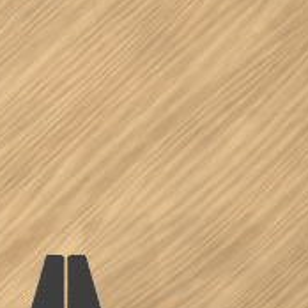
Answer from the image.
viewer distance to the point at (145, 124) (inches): 7
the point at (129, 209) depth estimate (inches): 7
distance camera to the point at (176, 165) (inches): 7
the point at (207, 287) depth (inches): 7
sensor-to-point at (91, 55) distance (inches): 7
